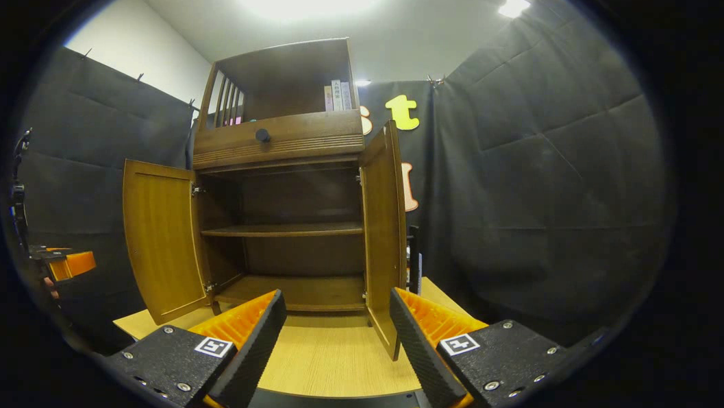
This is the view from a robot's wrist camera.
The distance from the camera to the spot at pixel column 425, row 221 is 133 cm.
